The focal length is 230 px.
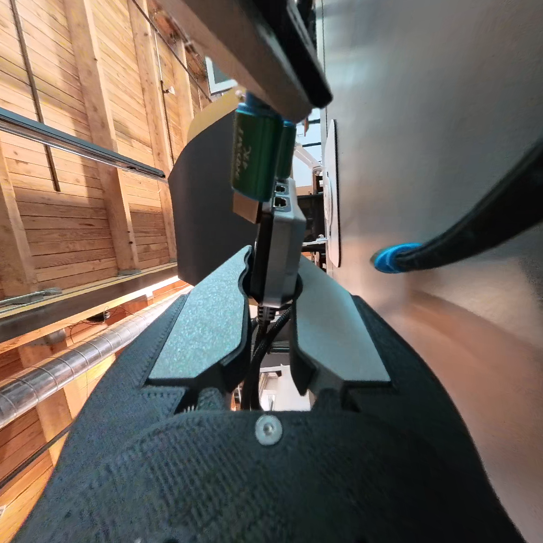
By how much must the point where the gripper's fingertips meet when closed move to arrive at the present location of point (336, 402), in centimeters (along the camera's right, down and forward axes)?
(1.7, 4.9, -9.4)

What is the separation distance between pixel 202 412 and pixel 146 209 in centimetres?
447.7

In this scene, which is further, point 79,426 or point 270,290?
point 270,290

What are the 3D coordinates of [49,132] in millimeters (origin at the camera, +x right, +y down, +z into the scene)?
(-1969, -1233, 2025)

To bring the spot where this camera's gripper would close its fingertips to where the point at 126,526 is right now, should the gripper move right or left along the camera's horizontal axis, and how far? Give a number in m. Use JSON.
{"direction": "left", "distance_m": 0.024}

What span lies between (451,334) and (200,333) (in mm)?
91

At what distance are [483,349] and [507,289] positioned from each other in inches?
0.83

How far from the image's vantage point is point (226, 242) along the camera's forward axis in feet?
1.314

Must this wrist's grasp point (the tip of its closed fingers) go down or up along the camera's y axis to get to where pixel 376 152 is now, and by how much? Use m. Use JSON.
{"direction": "up", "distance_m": 0.067}

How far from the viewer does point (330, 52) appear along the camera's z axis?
34.8 cm

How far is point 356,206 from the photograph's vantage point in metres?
0.229

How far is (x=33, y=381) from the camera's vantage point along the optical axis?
5.066ft

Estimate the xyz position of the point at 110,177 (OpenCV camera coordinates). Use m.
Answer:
(-2.115, -1.235, 2.992)

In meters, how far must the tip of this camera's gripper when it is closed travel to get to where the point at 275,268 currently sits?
0.067

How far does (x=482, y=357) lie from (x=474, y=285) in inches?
0.85

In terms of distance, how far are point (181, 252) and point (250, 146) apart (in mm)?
562

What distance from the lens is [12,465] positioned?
2.010 meters

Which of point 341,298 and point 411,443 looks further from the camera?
point 341,298

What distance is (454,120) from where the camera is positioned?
76mm

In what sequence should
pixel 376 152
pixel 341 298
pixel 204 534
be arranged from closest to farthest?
pixel 204 534, pixel 341 298, pixel 376 152

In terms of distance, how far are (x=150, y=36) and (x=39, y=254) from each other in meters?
4.009

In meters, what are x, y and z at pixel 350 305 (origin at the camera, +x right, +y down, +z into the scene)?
(0.031, 0.013, 0.089)

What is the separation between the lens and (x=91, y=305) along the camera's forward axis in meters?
1.732

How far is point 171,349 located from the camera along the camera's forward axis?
72 mm

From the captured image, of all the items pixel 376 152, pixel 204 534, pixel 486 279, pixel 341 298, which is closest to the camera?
pixel 204 534

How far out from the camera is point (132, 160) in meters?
3.004

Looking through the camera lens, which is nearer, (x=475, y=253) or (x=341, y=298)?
(x=475, y=253)
